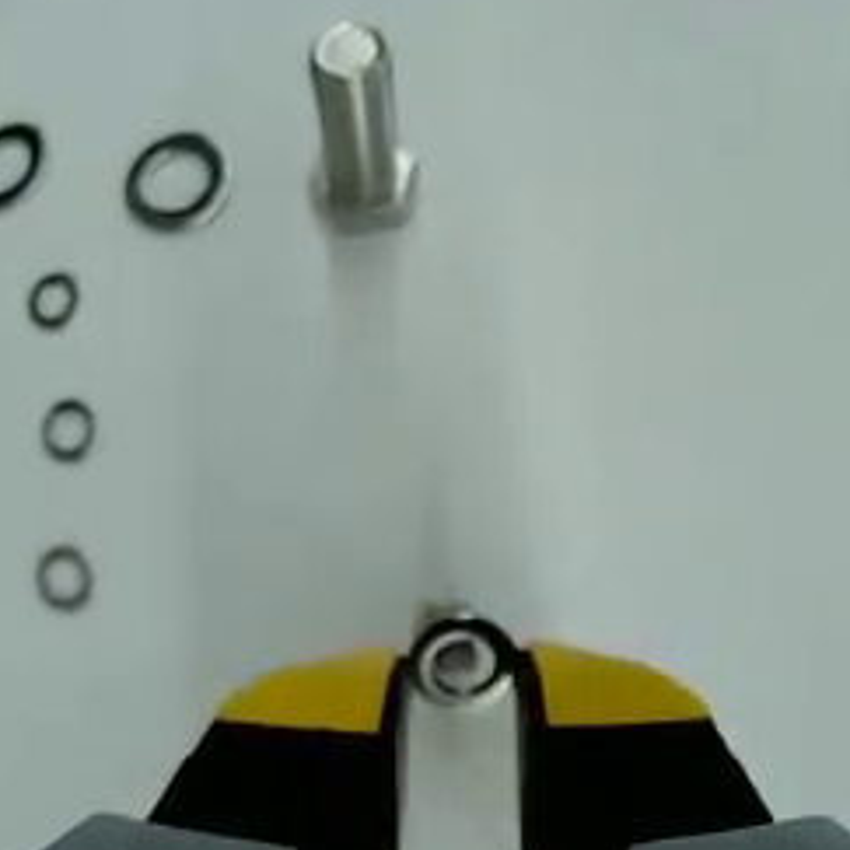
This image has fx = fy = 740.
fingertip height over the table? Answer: about 5.9 centimeters
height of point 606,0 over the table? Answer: about 0.0 centimeters
